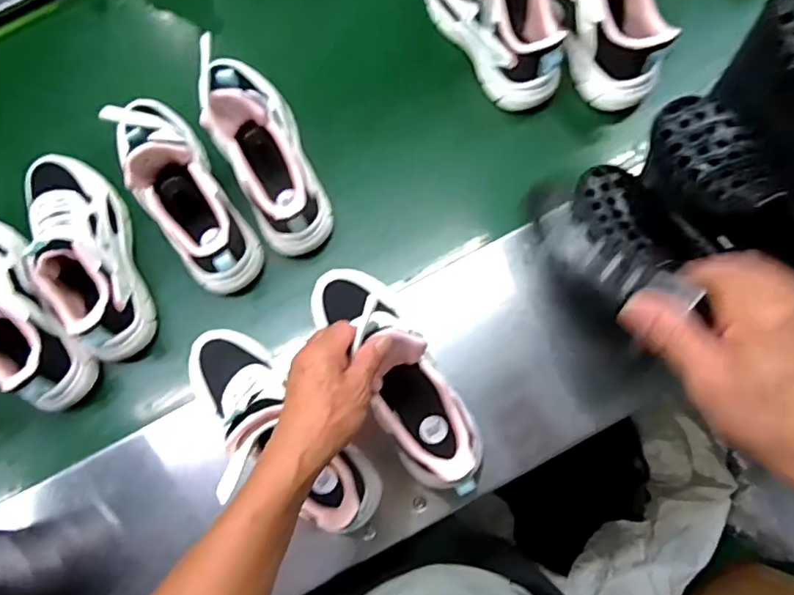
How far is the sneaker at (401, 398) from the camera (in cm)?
53.4
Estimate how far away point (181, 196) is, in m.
0.58
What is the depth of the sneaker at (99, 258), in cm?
62.5
